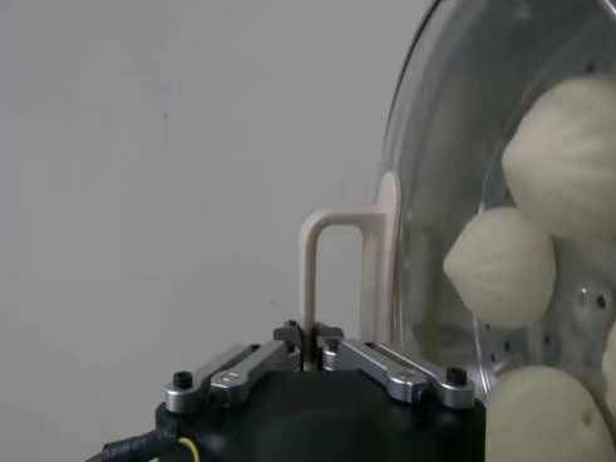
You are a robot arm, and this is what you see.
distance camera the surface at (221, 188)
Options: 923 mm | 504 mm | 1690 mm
504 mm
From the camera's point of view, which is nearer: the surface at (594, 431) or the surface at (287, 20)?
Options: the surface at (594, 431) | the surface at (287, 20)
the surface at (594, 431)
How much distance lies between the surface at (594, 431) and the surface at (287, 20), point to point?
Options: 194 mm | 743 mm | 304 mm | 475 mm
475 mm
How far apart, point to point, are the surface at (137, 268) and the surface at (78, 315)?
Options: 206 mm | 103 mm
103 mm
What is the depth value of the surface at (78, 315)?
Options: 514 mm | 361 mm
514 mm
